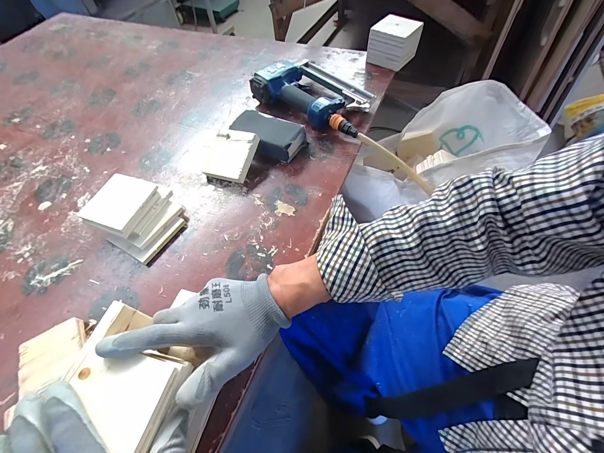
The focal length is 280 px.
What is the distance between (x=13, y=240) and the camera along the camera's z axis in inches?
18.45

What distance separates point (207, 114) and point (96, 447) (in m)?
0.586

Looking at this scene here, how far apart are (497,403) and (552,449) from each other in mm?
93

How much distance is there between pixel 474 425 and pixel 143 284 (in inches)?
18.67

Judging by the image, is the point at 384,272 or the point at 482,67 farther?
the point at 482,67

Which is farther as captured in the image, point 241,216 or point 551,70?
point 551,70

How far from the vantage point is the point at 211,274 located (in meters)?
0.412

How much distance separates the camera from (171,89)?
67.7cm

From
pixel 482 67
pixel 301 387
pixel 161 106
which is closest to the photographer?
pixel 161 106

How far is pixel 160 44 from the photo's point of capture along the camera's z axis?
0.784m

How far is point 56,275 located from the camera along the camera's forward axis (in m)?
0.429

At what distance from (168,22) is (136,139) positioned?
4.503 ft

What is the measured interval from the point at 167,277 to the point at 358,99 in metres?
0.479

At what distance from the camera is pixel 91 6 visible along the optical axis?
1334mm

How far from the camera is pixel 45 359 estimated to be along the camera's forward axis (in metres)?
0.344

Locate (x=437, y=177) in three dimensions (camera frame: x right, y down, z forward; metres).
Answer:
(0.249, -0.090, 0.519)

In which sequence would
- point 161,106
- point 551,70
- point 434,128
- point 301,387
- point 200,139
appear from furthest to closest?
point 551,70, point 301,387, point 434,128, point 161,106, point 200,139

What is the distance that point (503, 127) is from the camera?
0.586 metres

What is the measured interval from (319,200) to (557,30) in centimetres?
119.4

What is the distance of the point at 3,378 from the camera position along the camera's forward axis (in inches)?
14.00

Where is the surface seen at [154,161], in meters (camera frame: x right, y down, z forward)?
(-0.289, -0.126, 0.550)

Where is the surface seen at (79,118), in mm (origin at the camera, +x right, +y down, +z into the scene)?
(-502, -243, 633)

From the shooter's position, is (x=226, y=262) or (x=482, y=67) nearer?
(x=226, y=262)
